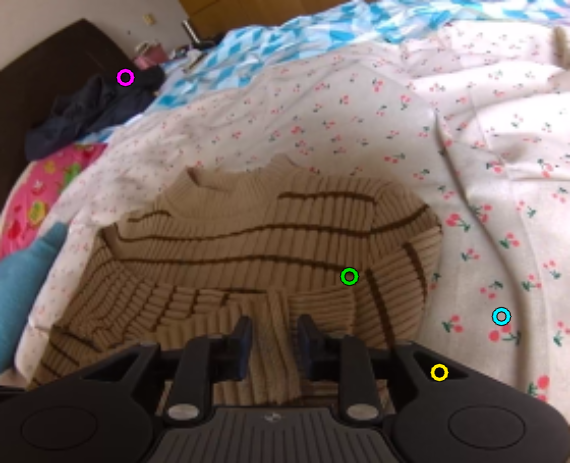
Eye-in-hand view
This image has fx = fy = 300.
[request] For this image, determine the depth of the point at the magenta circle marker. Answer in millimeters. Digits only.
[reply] 929
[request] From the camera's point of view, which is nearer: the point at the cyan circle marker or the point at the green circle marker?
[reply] point at the cyan circle marker
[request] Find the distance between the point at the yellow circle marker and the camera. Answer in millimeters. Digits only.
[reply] 69
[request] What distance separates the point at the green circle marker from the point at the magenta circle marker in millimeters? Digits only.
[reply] 1151
